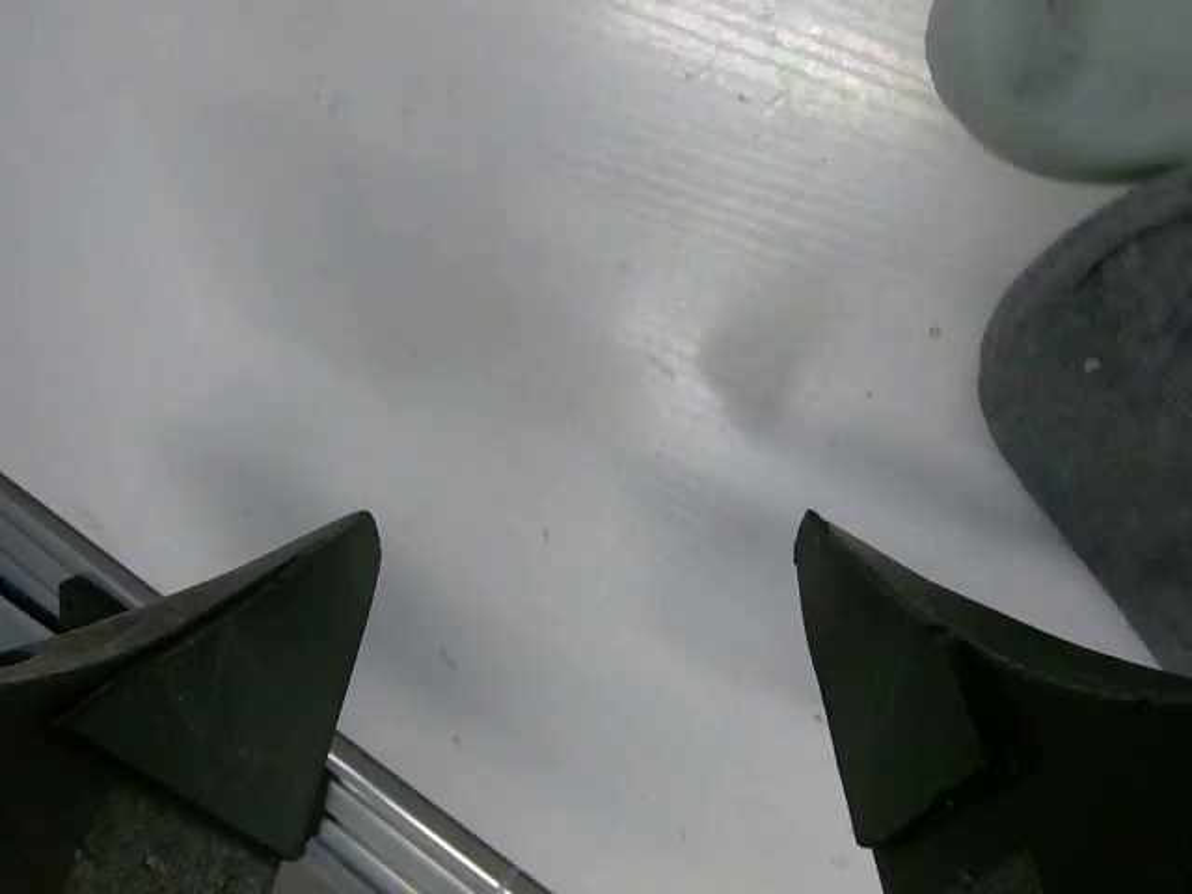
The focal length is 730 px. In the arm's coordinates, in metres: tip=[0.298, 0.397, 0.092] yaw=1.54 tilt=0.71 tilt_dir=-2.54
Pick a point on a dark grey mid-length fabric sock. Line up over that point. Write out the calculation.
Dark grey mid-length fabric sock: pixel (1086, 352)
Going straight down, the gripper lands at: (714, 433)
Offset right in the picture ≈ 0.088 m
Offset up in the picture ≈ 0.033 m
Picture right, in the arm's axes = (cos(yaw), sin(yaw)) = (cos(1.54), sin(1.54)) = (0.031, 1.000)
Picture up, in the arm's axes = (-sin(yaw), cos(yaw)) = (-1.000, 0.031)
Move = offset right × picture right + offset up × picture up = 0.088 × (0.031, 1.000) + 0.033 × (-1.000, 0.031) = (-0.030, 0.089) m
New position = tip + move = (0.298, 0.397) + (-0.030, 0.089) = (0.268, 0.486) m
Distance to move = √((-0.030)² + 0.089²) = 0.094 m
Lined up before the move (within 0.02 m)? 0.094 ≥ 0.02, so no
